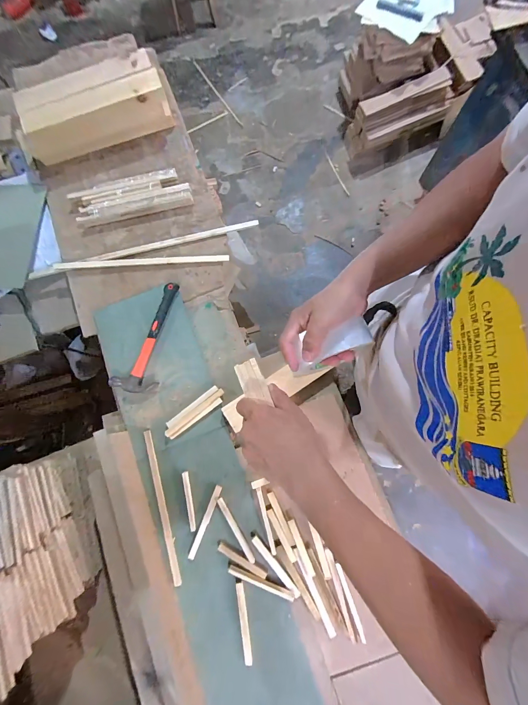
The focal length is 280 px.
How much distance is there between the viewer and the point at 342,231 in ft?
5.016

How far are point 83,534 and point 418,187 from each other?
1989mm

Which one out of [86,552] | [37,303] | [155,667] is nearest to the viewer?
[155,667]

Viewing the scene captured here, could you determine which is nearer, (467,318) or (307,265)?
(467,318)

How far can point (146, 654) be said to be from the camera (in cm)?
50.0

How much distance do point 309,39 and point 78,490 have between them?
263.9 cm

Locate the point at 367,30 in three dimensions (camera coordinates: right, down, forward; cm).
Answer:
(45.9, -143.2, 124.5)

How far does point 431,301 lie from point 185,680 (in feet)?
2.447

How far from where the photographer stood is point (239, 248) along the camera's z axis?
45.66 inches

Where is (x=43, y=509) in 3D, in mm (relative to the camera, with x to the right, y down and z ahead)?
(-420, 299, 534)

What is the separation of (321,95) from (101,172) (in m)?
1.574

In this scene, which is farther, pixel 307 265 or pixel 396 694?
pixel 307 265

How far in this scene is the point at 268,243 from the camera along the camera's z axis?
1517mm

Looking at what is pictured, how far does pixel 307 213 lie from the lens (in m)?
1.552

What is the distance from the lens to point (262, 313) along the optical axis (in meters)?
1.519

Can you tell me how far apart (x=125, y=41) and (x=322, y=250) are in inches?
41.90

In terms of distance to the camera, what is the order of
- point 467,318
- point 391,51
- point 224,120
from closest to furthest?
point 467,318 → point 391,51 → point 224,120

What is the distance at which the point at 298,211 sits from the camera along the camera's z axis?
5.104ft

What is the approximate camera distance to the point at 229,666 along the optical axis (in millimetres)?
523

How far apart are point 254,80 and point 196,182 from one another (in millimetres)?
1588

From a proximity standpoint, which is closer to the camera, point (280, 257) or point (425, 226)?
point (425, 226)

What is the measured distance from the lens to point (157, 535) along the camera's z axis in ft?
1.975

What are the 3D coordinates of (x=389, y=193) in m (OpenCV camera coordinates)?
(0.689, -0.873, 1.536)
